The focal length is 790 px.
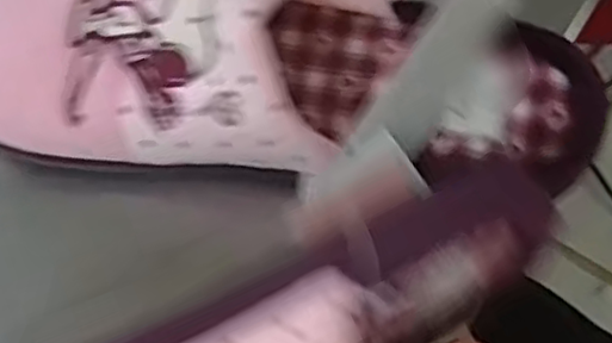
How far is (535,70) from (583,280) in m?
0.780

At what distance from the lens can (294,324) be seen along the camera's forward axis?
213mm

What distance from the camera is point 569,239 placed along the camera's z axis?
1023 millimetres

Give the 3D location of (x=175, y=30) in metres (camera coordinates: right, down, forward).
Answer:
(-0.047, -0.051, 0.283)

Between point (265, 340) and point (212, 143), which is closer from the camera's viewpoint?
point (265, 340)

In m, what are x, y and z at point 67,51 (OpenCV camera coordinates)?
(-0.090, -0.045, 0.295)

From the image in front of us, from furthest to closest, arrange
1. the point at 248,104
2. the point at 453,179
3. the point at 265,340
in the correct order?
the point at 453,179 → the point at 248,104 → the point at 265,340

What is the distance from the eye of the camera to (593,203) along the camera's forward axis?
104.2 centimetres

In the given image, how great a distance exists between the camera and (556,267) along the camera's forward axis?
102.5cm

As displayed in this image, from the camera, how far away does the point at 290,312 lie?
0.705ft

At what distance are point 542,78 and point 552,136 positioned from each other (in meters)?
0.025

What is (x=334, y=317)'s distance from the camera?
215 mm

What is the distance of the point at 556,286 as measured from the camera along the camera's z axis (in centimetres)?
102.4

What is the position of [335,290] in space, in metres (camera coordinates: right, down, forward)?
(0.008, 0.033, 0.220)

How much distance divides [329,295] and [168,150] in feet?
0.304

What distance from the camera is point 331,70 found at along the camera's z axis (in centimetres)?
31.3

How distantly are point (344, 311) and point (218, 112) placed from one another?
86 millimetres

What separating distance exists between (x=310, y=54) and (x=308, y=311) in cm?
13.3

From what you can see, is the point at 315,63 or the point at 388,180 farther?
the point at 315,63

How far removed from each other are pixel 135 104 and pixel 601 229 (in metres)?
0.884

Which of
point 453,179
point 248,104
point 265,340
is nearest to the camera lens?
point 265,340

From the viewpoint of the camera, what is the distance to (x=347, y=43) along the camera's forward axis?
0.318m
